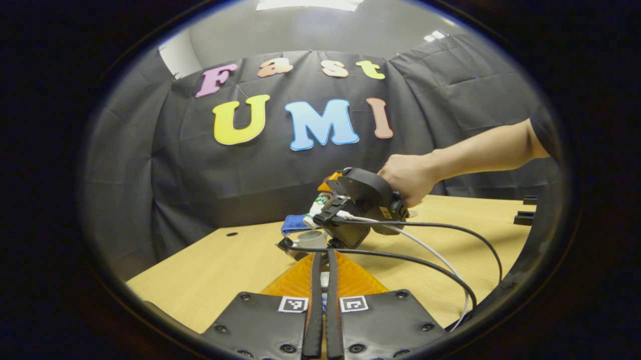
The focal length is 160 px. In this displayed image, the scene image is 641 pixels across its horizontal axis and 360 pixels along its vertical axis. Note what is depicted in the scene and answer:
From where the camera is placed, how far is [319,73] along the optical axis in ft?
2.786

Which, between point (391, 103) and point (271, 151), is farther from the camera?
point (391, 103)

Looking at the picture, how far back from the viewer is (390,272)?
234mm

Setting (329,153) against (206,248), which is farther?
(329,153)

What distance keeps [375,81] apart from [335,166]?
0.848 metres

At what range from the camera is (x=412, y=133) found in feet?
2.978

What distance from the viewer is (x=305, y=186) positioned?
2.682ft

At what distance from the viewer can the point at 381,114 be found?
0.908 meters

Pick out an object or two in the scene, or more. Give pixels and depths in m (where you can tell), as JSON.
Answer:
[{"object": "lid", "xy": [324, 279]}, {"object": "teapot", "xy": [310, 240]}, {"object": "bottle", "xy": [316, 206]}, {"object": "cloth", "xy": [293, 223], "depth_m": 0.622}]

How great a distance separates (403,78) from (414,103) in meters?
0.319

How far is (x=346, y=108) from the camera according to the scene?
2.829 ft

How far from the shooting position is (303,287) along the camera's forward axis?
0.253 ft

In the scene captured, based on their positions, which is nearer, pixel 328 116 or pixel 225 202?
pixel 225 202

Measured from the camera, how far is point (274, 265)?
1.116 ft

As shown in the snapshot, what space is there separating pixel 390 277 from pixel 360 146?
790mm

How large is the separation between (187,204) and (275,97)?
2.922 ft

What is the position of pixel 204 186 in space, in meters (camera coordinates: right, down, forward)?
(-0.650, 0.011, 0.716)

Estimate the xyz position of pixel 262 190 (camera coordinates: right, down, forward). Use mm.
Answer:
(-303, 34, 780)
